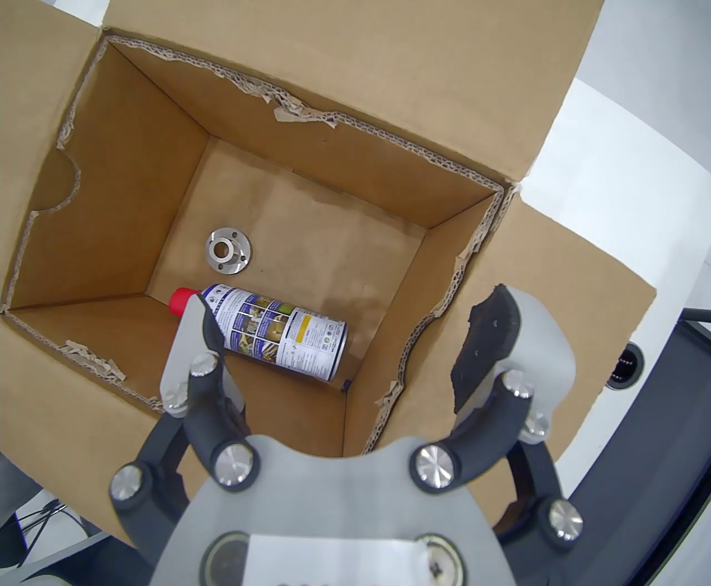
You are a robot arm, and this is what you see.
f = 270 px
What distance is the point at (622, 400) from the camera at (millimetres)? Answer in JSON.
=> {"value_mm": 307}
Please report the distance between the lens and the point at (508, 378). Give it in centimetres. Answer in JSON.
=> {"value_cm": 6.8}
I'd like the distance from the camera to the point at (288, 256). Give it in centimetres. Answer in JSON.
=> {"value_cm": 31.8}
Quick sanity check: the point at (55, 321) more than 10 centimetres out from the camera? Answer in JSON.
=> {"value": true}
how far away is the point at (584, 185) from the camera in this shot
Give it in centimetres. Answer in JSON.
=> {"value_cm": 29.8}
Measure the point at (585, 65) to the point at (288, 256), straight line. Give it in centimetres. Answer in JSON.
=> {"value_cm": 43.9}
